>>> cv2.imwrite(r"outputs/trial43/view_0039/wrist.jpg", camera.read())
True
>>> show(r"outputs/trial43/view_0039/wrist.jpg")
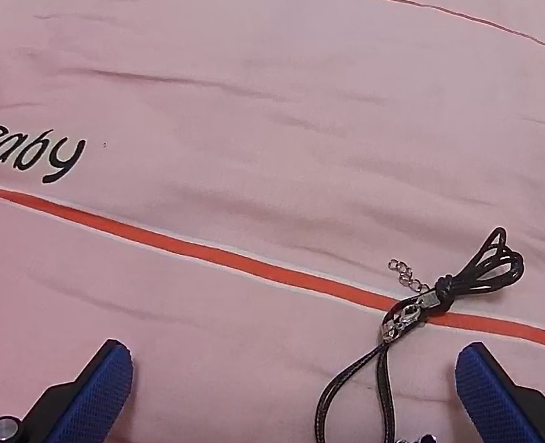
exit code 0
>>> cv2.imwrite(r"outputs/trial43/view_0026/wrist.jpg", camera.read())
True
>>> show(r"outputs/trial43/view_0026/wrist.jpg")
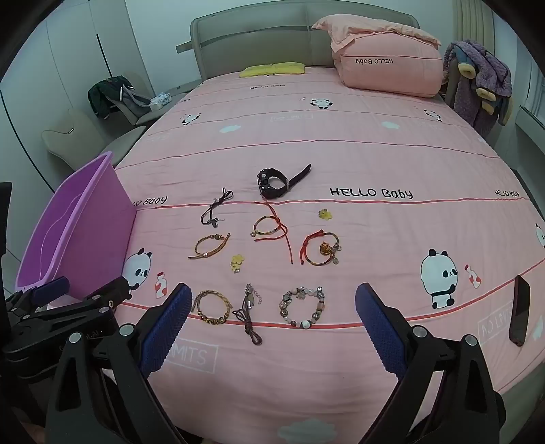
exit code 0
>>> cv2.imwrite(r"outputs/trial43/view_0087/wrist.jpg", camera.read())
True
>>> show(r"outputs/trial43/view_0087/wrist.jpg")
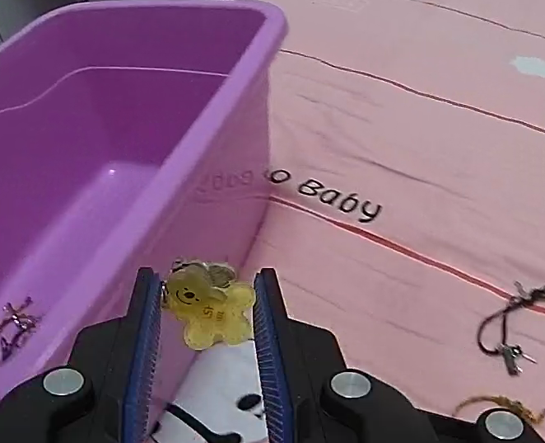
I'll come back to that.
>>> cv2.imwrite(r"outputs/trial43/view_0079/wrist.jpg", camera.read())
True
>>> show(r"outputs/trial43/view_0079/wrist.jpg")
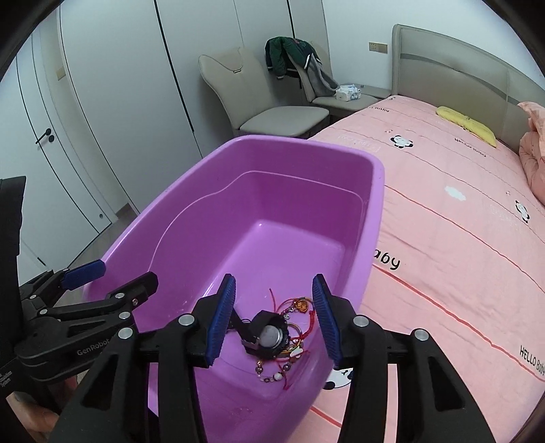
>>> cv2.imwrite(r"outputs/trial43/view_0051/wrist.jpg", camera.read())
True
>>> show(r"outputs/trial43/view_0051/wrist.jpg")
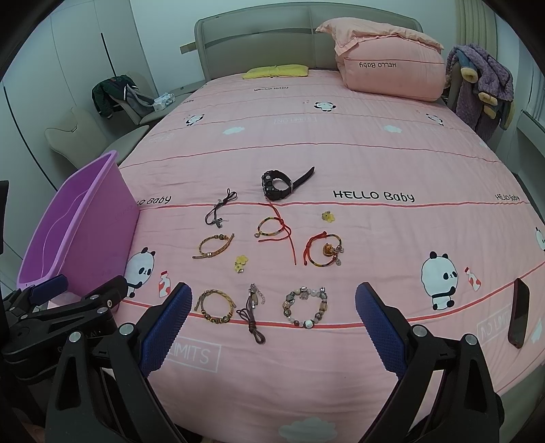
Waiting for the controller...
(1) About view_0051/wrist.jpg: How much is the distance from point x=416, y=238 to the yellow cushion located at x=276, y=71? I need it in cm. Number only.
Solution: 146.1
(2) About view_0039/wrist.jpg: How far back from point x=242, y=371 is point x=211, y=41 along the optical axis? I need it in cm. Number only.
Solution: 10.4
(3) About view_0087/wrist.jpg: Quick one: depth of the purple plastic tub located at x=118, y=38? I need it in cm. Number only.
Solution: 43.3
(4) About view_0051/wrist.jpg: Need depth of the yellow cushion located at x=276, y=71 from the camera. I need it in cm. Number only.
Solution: 117.7
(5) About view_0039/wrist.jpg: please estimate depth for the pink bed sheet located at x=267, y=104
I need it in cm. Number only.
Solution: 18.7
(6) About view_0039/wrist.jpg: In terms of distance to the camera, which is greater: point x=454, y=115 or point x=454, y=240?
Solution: point x=454, y=115
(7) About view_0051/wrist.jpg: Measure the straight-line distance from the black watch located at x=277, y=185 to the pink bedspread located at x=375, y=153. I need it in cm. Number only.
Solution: 30.7
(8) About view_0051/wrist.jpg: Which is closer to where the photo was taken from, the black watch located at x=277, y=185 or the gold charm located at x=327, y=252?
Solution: gold charm
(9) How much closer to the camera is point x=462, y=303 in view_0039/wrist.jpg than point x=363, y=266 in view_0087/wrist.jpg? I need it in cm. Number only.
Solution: 28.5
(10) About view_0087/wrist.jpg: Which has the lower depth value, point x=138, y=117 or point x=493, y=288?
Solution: point x=493, y=288
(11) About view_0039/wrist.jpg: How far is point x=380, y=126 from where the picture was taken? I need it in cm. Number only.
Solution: 17.9
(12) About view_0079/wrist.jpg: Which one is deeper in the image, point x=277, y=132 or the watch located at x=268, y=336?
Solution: point x=277, y=132
